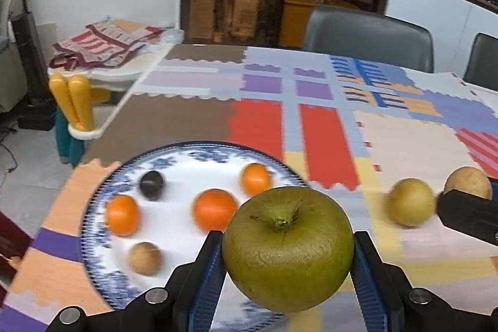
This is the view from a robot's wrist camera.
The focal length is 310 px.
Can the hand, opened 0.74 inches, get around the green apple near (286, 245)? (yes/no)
No
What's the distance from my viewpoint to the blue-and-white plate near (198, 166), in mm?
313 millimetres
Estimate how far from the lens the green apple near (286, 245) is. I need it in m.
0.095 metres
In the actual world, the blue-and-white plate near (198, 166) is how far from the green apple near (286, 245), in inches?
9.4 inches
